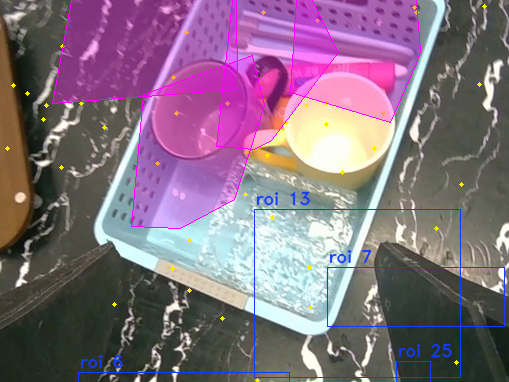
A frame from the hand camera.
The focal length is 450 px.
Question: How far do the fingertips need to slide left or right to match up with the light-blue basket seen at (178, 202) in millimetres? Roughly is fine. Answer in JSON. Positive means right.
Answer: {"right_mm": -73}

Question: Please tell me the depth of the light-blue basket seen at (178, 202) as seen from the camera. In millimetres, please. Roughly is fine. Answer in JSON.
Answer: {"result_mm": 454}

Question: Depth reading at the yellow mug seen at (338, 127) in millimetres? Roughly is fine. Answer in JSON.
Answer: {"result_mm": 369}

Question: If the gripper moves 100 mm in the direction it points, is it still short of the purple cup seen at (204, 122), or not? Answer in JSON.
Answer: {"result": true}

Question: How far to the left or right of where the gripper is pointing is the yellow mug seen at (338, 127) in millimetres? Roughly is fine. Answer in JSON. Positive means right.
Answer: {"right_mm": 73}

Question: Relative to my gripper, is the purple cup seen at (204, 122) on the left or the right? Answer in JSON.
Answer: {"result": "left"}

